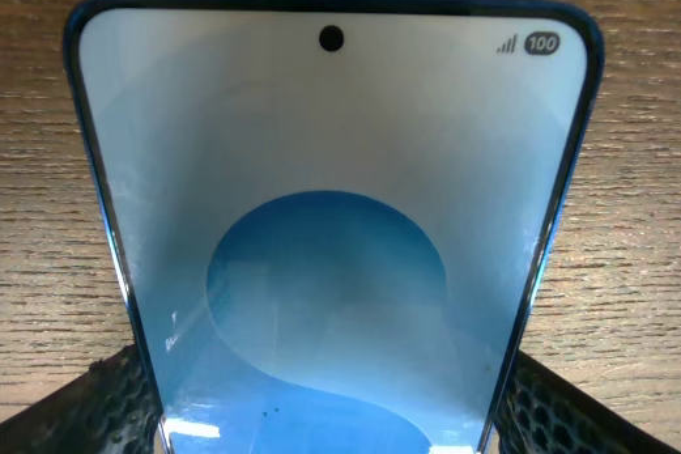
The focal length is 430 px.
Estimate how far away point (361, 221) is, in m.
0.070
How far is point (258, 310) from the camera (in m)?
0.078
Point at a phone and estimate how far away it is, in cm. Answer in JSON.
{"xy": [332, 135], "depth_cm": 6.3}
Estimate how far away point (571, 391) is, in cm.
7.5
